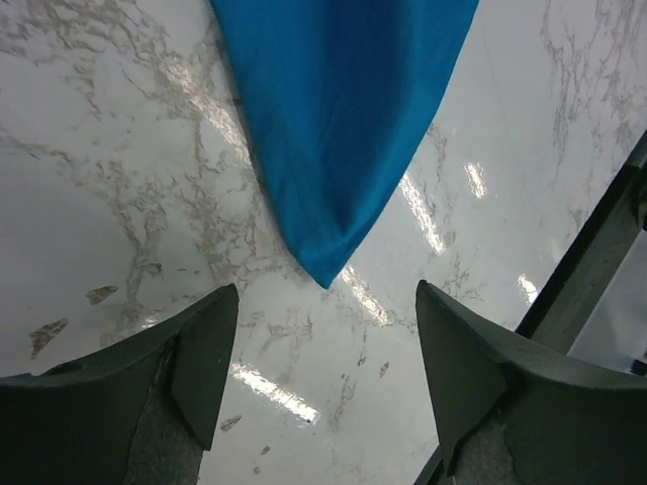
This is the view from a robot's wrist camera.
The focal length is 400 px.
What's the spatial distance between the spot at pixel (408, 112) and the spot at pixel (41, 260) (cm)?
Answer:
approximately 15.3 centimeters
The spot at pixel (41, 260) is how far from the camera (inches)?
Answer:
approximately 4.7 inches
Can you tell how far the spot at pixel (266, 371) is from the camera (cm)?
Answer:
approximately 18.9 centimeters
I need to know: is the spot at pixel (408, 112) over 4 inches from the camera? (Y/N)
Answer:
Y
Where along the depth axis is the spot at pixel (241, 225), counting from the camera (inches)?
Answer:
approximately 6.2 inches
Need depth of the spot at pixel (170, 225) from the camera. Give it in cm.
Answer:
approximately 14.0 centimeters
